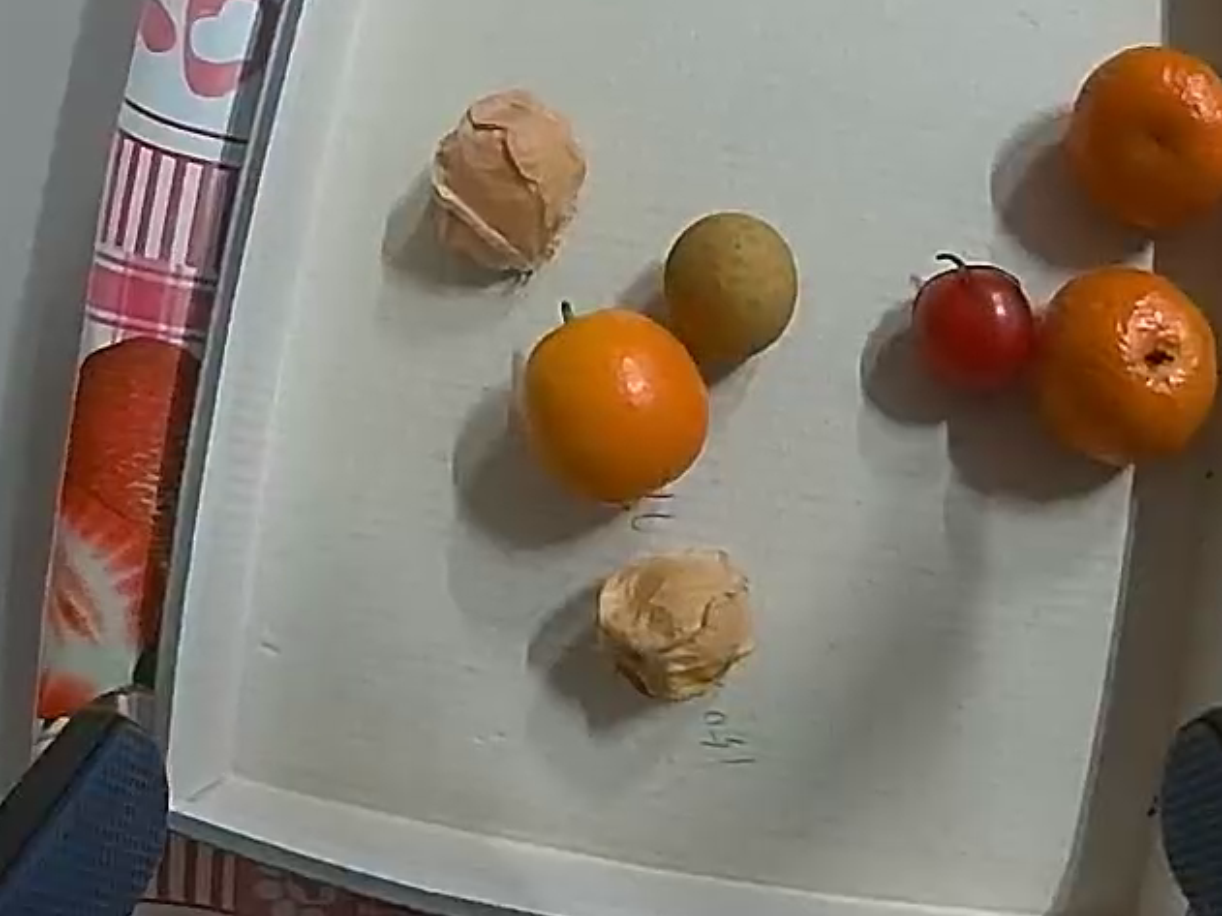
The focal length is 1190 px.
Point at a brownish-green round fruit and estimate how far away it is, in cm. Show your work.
Position in the image: (731, 283)
Edges: (670, 331), (785, 242)
Apparent size = √((785 - 670)² + (331 - 242)²) = 145 px
True size ≈ 2.8 cm
Distance from the camera = focal length × true size / apparent size = 1190 × 2.8 / 145 = 23.0 cm
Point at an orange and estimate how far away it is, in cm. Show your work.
Position in the image: (611, 403)
Edges: (551, 331), (674, 481)
Apparent size = √((674 - 551)² + (481 - 331)²) = 194 px
True size ≈ 3.6 cm
Distance from the camera = focal length × true size / apparent size = 1190 × 3.6 / 194 = 22.1 cm
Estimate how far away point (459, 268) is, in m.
0.251
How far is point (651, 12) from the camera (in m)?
0.254
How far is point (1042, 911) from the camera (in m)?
0.225
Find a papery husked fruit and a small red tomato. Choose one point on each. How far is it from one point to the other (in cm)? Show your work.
Papery husked fruit: pixel (674, 624), depth ≈ 21.3 cm
Small red tomato: pixel (973, 326), depth ≈ 22.1 cm
Gap across the image ≈ 7.9 cm
Depth gap = 22.1 - 21.3 = 0.8 cm
Total distance = √(gap across the image² + depth gap²) = √(7.9² + 0.8²) = 7.9 cm
